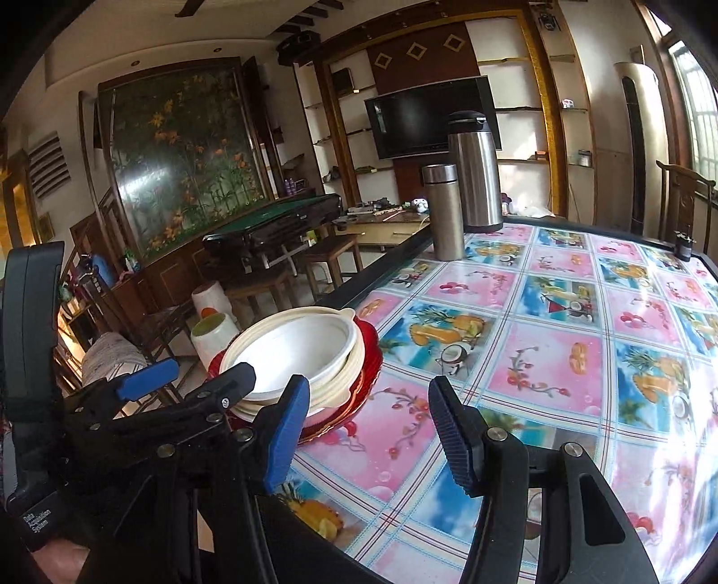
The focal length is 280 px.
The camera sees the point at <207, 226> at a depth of 2.61 meters.
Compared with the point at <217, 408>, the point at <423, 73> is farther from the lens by 1.68 meters.
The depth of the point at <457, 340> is 0.32 meters.
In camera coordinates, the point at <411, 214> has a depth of 2.55 meters.
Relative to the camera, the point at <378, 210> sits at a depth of 2.82 meters.
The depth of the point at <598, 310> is 0.29 meters.
